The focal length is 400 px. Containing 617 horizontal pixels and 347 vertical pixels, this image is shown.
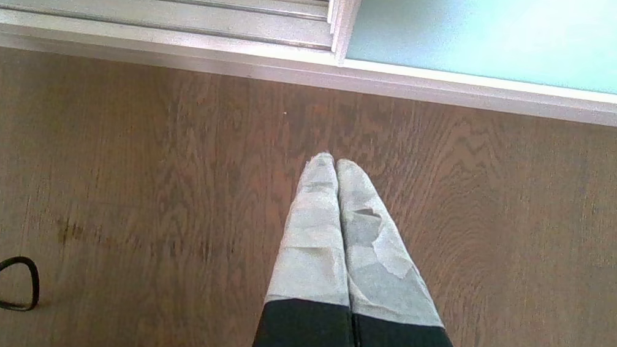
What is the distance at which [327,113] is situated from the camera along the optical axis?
0.598 metres

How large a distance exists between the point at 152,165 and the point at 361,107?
1.066 ft

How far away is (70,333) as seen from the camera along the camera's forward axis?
55.3 centimetres

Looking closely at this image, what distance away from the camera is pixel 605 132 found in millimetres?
604

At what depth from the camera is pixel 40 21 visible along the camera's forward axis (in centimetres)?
52.8

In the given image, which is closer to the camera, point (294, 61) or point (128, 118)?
point (294, 61)

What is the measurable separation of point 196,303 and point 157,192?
0.571 feet

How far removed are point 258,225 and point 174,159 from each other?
0.524 ft

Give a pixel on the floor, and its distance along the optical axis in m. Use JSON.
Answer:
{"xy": [86, 214], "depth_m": 0.572}

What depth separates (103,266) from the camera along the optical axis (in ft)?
1.855

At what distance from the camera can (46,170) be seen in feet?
1.889

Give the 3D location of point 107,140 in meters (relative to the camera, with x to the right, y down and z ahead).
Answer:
(-0.301, -0.050, 0.584)

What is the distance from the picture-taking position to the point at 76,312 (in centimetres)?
55.7

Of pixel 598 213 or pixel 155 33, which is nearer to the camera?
pixel 155 33

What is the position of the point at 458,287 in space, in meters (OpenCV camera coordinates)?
(0.223, 0.169, 0.581)

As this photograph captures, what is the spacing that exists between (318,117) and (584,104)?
1.169 ft

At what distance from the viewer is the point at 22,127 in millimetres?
581
